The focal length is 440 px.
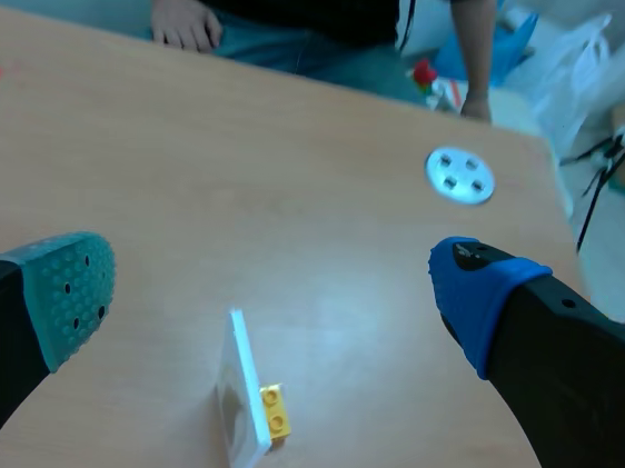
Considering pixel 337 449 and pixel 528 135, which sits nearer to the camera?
pixel 337 449

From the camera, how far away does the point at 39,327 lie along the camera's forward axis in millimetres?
92

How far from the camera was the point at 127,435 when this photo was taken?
0.872 feet

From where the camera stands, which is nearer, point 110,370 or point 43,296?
point 43,296

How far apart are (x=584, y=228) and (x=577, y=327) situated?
157.0cm

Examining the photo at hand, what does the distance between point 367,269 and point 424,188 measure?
0.402ft

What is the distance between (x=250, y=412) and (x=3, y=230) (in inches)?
10.10

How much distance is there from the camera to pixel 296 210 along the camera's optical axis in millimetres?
390

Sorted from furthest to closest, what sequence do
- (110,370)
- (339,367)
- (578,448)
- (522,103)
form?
1. (522,103)
2. (339,367)
3. (110,370)
4. (578,448)

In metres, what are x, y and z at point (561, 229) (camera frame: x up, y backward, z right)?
(0.005, -0.449, 0.259)

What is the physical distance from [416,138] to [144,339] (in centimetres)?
34.4

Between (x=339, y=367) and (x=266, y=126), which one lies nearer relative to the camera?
(x=339, y=367)

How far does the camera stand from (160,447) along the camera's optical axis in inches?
10.46

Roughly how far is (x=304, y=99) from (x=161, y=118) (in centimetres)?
15.2

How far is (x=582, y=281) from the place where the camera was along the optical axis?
41.4 cm

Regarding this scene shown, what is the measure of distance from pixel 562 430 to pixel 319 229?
0.311m

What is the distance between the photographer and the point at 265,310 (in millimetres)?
331

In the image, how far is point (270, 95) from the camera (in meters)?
0.470

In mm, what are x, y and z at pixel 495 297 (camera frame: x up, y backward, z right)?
(-14, -95, 40)

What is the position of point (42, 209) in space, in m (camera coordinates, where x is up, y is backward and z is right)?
(0.019, -0.339, -0.212)

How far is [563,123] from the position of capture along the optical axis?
1560 mm

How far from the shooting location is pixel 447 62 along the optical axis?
62.63 inches

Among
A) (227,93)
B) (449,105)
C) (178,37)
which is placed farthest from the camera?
(449,105)
